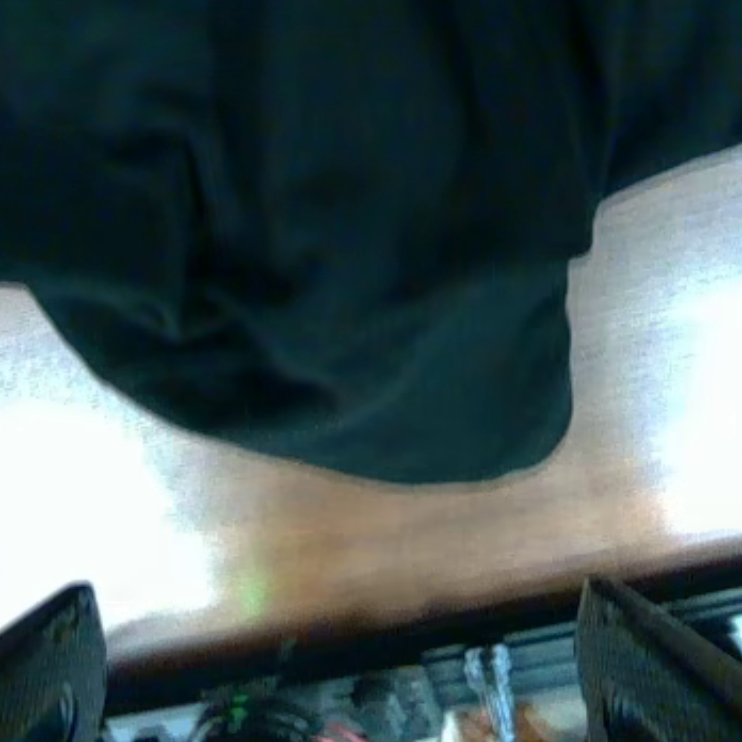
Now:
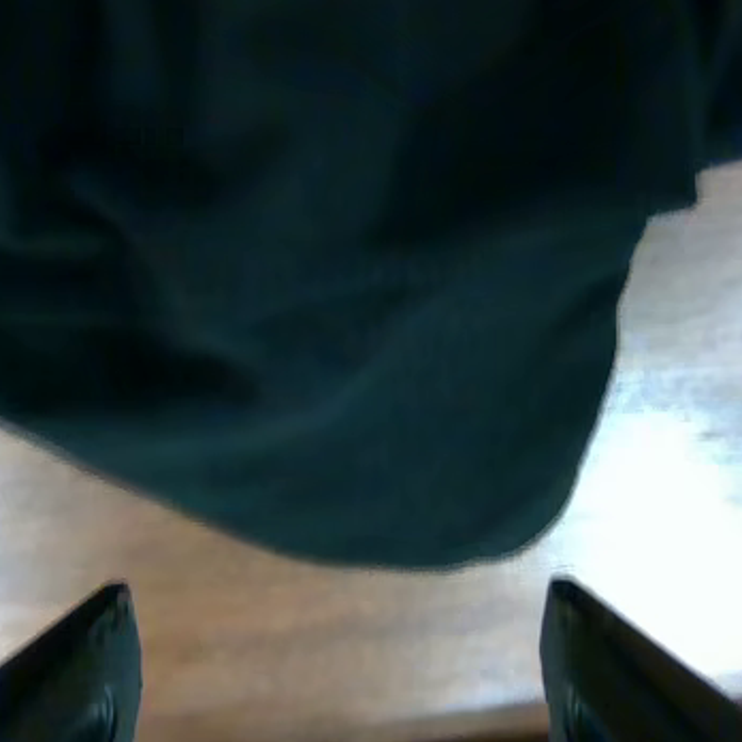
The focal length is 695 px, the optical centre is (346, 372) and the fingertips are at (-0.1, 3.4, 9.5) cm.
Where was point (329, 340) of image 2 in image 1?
[377, 359]
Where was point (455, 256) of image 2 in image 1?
[445, 299]
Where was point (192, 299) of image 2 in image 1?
[289, 353]
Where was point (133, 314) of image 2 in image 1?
[255, 364]
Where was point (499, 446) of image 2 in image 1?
[505, 399]
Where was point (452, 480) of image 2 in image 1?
[475, 425]
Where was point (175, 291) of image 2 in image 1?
[279, 350]
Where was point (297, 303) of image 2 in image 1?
[351, 345]
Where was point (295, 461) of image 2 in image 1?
[371, 430]
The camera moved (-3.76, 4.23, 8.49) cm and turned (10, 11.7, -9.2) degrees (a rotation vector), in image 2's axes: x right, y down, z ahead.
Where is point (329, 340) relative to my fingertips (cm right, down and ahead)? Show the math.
Match in image 1: (377, 359)
Lens distortion: small
With the camera's turn undone = (377, 359) rotated by (-10, -11.7, 9.2) degrees = (226, 475)
Parallax in y = 475 - 340 = 135 px
Pixels from centre = 475 - 372 = 103 px
Depth = (focal length * move down - pixels from centre * move ahead) / parallax = (695 * 4.23 - 103 * 8.49) / 135 = (2939.85 - 874.47) / 135 = 2065.38 / 135 = 15.3 cm
Right of the camera = (x - centre x) * depth / focal length = (329 - 346) * 15.3 / 695 = -0.4 cm
Down from the camera = (y - centre y) * depth / focal length = (340 - 372) * 15.3 / 695 = -0.7 cm
From the fingertips = (right, down, depth) - fingertips = (-0.4, -0.7, 15.3) - (-0.1, 3.4, 9.5) = (-0.3, -4.1, 5.8) cm
Between the fingers? no
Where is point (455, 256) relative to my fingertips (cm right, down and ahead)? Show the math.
Match in image 1: (445, 299)
Lens distortion: small
With the camera's turn undone = (445, 299) rotated by (-10, -11.7, 9.2) degrees = (303, 426)
Parallax in y = 426 - 256 = 170 px
Pixels from centre = 426 - 372 = 54 px
Depth = (focal length * move down - pixels from centre * move ahead) / parallax = (695 * 4.23 - 54 * 8.49) / 170 = (2939.85 - 458.46) / 170 = 2481.39 / 170 = 14.6 cm
Right of the camera = (x - centre x) * depth / focal length = (455 - 346) * 14.6 / 695 = 2.3 cm
Down from the camera = (y - centre y) * depth / focal length = (256 - 372) * 14.6 / 695 = -2.4 cm
From the fingertips = (right, down, depth) - fingertips = (2.3, -2.4, 14.6) - (-0.1, 3.4, 9.5) = (2.4, -5.8, 5.1) cm
Between the fingers? no
